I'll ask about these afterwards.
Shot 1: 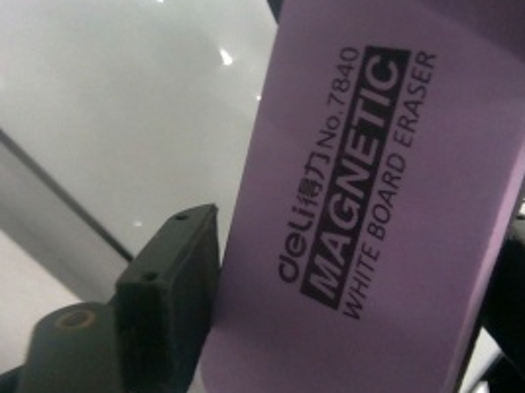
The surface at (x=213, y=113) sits 169 millimeters from the camera.
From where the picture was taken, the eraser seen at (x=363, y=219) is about 75 millimeters away.
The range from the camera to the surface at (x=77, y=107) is 159 millimeters.
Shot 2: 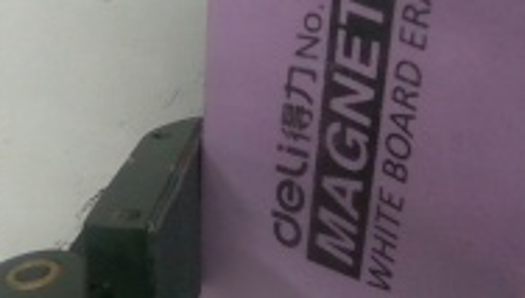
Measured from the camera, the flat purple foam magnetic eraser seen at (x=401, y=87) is 69 millimeters away.
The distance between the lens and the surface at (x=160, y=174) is 79 millimeters.
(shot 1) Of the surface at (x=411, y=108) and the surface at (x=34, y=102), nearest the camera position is the surface at (x=411, y=108).
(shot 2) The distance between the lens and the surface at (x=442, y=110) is 67 millimeters.
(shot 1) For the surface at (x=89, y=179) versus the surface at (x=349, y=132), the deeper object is the surface at (x=89, y=179).
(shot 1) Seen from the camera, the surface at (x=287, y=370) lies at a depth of 83 millimeters.
